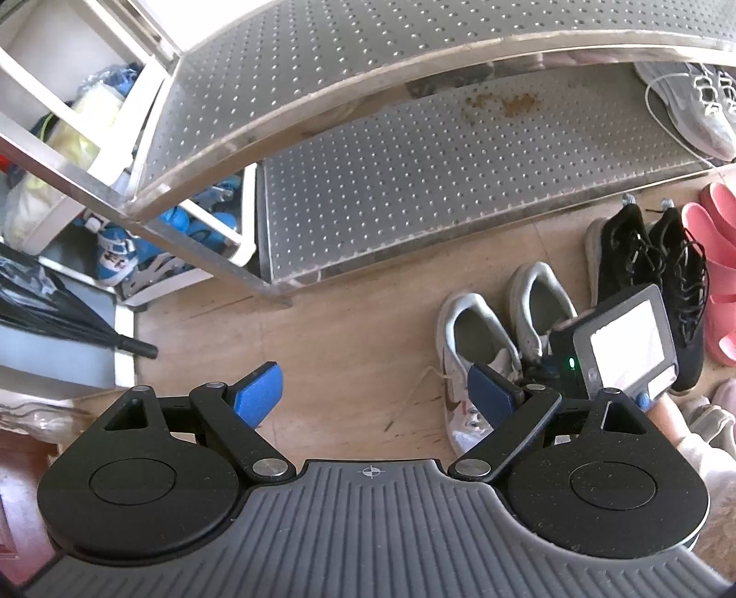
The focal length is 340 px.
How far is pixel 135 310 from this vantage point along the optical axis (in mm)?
646

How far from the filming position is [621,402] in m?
0.076

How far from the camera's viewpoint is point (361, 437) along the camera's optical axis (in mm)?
441

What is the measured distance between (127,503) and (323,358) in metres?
0.460

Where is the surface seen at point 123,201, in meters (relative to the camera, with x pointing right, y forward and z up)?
(-0.230, 0.240, 0.079)

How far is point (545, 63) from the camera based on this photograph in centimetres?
18.8

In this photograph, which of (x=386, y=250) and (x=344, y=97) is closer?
(x=344, y=97)

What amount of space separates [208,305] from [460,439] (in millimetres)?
498

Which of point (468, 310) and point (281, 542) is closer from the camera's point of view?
point (281, 542)

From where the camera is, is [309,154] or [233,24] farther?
[309,154]

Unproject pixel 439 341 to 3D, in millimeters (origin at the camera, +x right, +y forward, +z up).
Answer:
(75, 398, -64)

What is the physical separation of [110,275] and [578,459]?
67.4 centimetres

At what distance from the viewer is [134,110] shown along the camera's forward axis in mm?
289

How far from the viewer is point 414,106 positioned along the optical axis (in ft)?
1.712

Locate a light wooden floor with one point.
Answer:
[349,349]

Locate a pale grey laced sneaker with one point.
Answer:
[690, 106]

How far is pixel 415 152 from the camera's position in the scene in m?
0.492

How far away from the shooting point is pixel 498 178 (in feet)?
1.440

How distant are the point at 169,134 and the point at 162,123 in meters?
0.039
